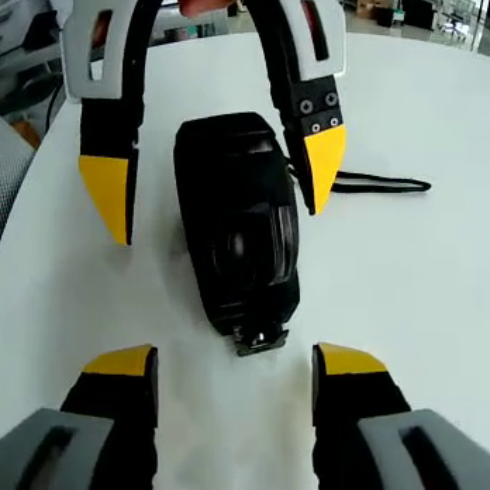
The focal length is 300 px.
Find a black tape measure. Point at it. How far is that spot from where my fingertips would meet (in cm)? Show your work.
Where the fingertips would meet: at (246, 342), depth: about 12.5 cm
Black tape measure: at (235, 218), depth: about 10.2 cm
Forward = object depth - fingertip depth = 10.2 - 12.5 = -2.3 cm
Right of the fingertips: about -0.5 cm
Down from the fingertips: about -5.7 cm
Straight-line distance = sqrt(forward^2 + right^2 + down^2) = sqrt((-2.3)^2 + (-0.5)^2 + (-5.7)^2) = 6.2 cm
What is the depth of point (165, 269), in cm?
16.9
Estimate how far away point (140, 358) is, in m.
0.091
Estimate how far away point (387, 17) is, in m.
3.010
